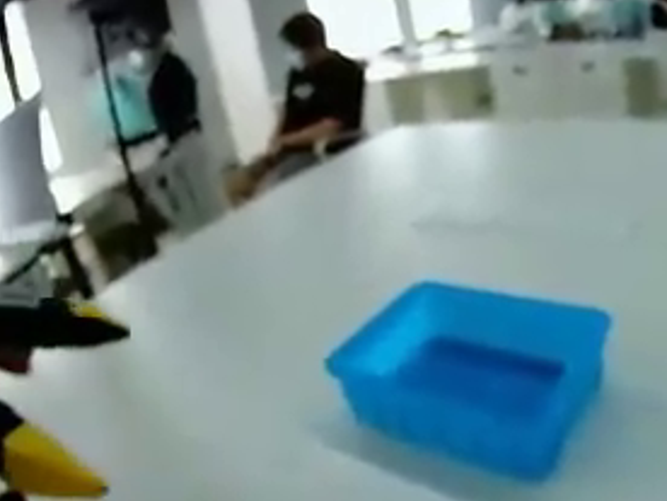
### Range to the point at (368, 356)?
approximately 38.3 centimetres

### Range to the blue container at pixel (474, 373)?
approximately 37.4 centimetres

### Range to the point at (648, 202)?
approximately 55.9 centimetres

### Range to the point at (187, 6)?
approximately 419.9 centimetres

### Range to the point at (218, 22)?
approximately 399.5 centimetres

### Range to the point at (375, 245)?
approximately 65.8 centimetres

